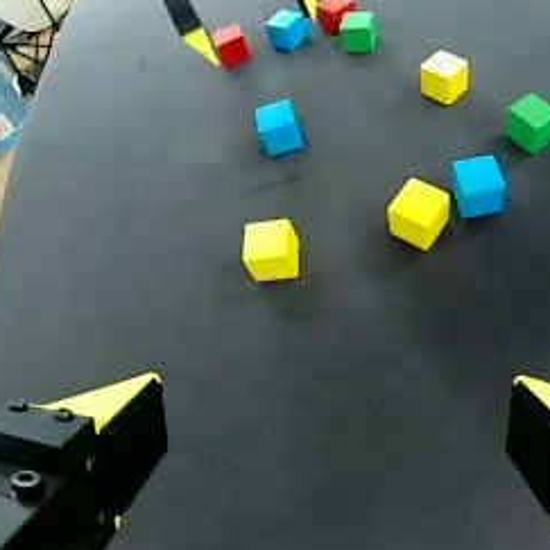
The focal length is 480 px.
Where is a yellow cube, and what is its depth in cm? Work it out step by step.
Position in the image: (419, 209)
Edge pixels: (405, 238), (433, 186)
Size in the image = √((433 − 405)² + (238 − 186)²) = 59 px
Real size ≈ 3.9 cm
Depth = focal length × real size ÷ size in the image = 480 × 3.9 ÷ 59 = 31.7 cm
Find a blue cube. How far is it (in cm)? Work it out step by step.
Position in the image: (480, 188)
Edge pixels: (475, 159), (484, 215)
Size in the image = √((484 − 475)² + (215 − 159)²) = 57 px
Real size ≈ 3.9 cm
Depth = focal length × real size ÷ size in the image = 480 × 3.9 ÷ 57 = 32.8 cm
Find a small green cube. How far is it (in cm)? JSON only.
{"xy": [361, 28], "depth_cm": 43.5}
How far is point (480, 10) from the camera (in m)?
0.471
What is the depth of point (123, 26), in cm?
61.5
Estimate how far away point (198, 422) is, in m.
0.275
